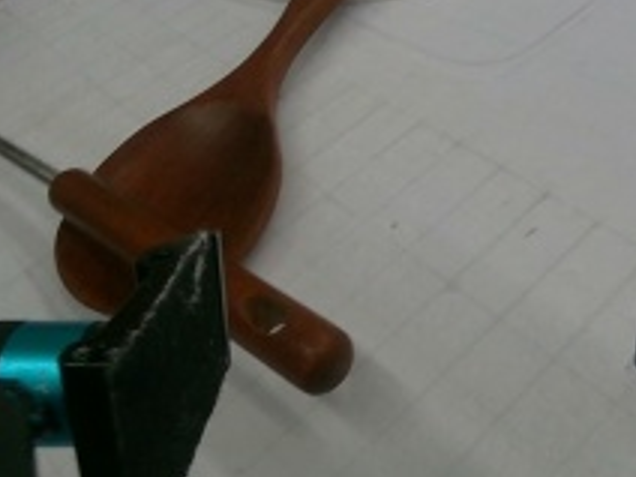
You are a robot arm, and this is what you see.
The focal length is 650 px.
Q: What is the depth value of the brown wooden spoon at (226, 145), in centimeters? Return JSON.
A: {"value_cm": 23.6}
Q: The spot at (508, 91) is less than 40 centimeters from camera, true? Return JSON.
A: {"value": true}
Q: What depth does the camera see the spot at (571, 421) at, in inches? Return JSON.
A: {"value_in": 6.4}
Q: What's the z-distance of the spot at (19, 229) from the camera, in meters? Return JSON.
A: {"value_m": 0.255}
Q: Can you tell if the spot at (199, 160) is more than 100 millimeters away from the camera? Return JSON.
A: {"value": true}
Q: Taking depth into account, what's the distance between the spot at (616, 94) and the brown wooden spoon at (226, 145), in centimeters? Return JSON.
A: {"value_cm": 14.4}
